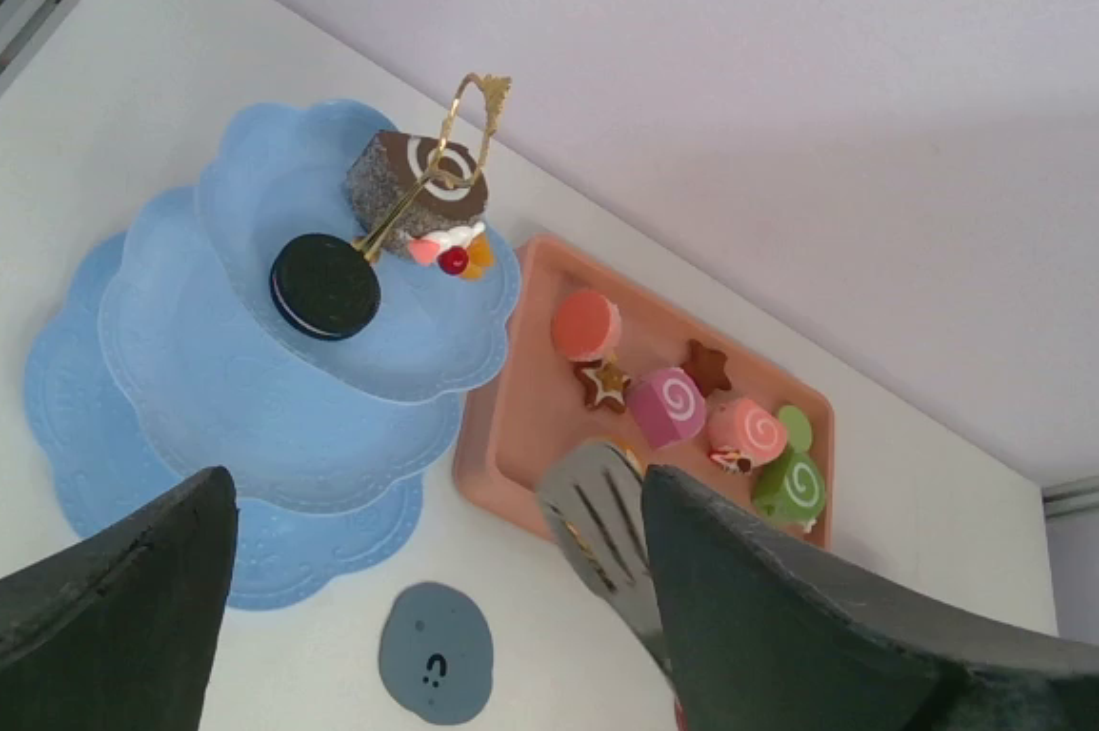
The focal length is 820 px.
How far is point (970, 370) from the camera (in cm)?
82.5
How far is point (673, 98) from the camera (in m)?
0.645
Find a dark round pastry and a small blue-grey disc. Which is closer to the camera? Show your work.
Dark round pastry: pixel (322, 278), depth ≈ 33.8 cm
Small blue-grey disc: pixel (435, 655), depth ≈ 53.4 cm
Depths: 33.8 < 53.4
Answer: dark round pastry
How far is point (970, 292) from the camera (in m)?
0.737
